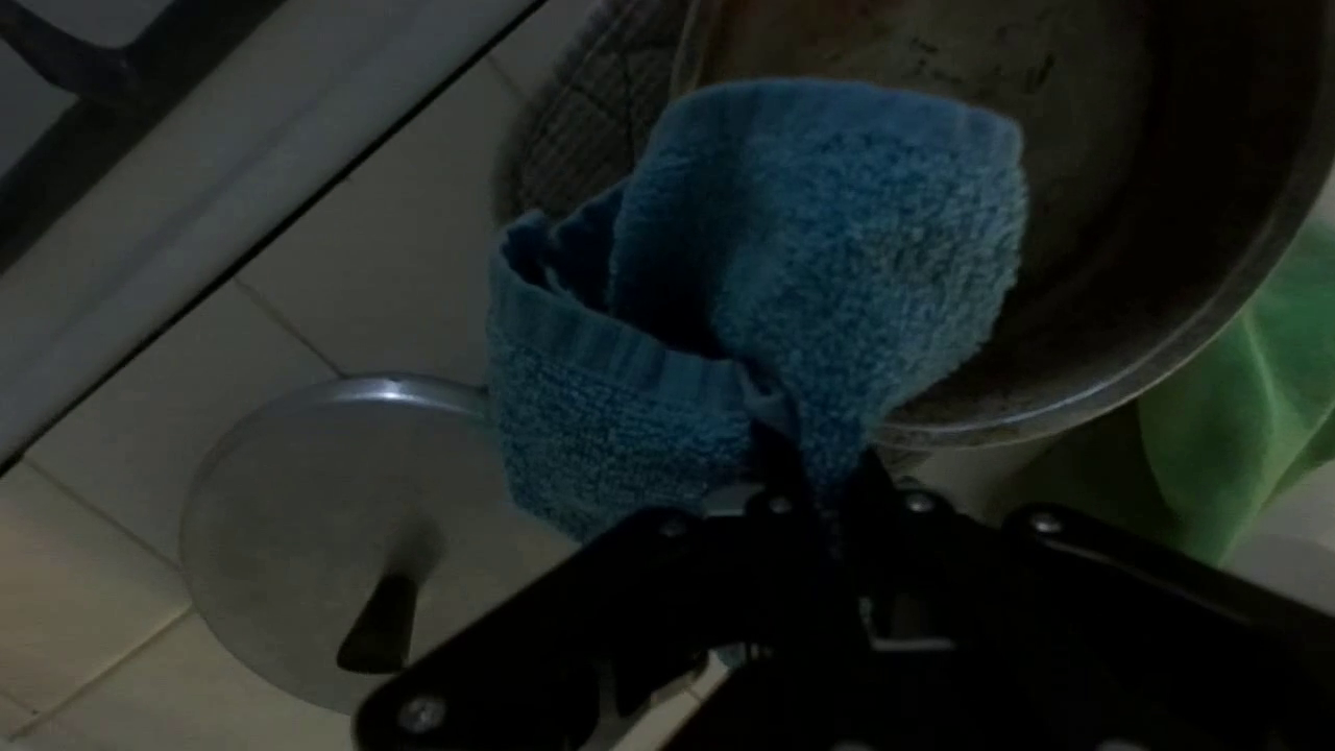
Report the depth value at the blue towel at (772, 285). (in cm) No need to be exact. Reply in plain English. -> The distance from the camera to the blue towel at (772, 285) is 13 cm.
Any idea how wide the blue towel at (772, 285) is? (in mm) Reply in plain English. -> The real width of the blue towel at (772, 285) is roughly 61 mm.
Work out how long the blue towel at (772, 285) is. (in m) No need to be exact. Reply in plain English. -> The physical length of the blue towel at (772, 285) comes to roughly 0.10 m.
